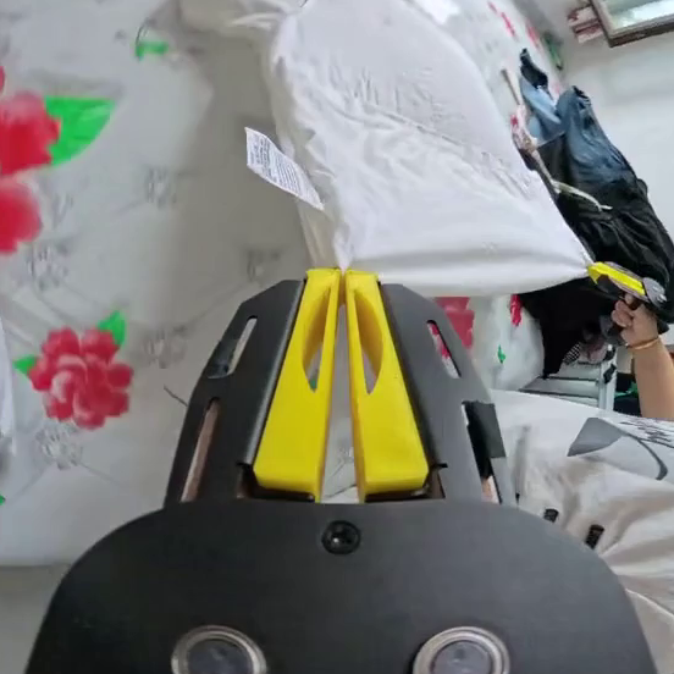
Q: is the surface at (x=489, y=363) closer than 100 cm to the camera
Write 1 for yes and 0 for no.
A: 1
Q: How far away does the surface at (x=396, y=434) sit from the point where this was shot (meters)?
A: Approximately 0.074 m.
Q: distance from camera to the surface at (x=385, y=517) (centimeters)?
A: Approximately 5.6 cm.
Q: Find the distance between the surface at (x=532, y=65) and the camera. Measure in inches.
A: Approximately 34.7 in.
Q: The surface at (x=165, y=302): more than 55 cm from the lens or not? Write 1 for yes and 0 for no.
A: 0
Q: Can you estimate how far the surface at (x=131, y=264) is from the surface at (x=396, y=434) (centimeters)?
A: Approximately 23.7 cm.
